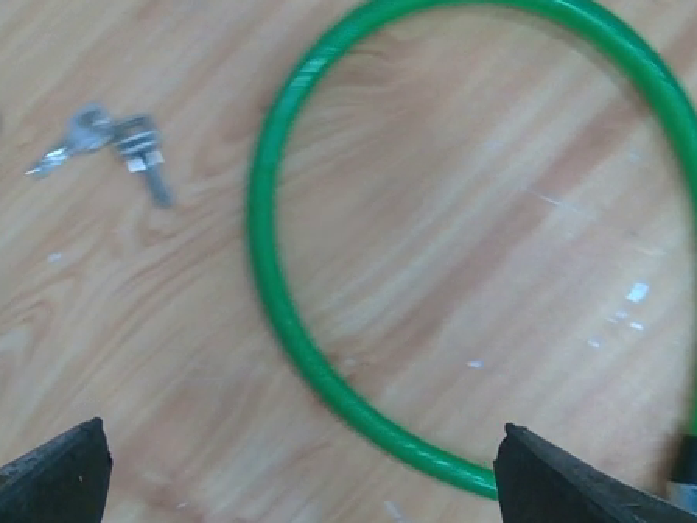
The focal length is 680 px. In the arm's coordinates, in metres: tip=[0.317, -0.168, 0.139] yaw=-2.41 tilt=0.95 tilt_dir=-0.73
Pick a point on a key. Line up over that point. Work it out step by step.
Key: pixel (89, 134)
Spot straight below the gripper: (345, 417)
Gap right in the picture: about -0.112 m
Gap up in the picture: about 0.119 m
Picture right, in the arm's axes = (cos(yaw), sin(yaw)) = (cos(-2.41), sin(-2.41)) = (-0.744, -0.668)
Picture up, in the arm's axes = (-sin(yaw), cos(yaw)) = (0.668, -0.744)
Move = gap right * picture right + gap up * picture up = -0.112 * (-0.744, -0.668) + 0.119 * (0.668, -0.744) = (0.163, -0.014) m
New position = tip + move = (0.317, -0.168) + (0.163, -0.014) = (0.480, -0.182) m
Distance to move = sqrt(0.163^2 + (-0.014)^2) = 0.164 m
Lined up before the move (within 0.02 m)? 0.164 >= 0.02, so no
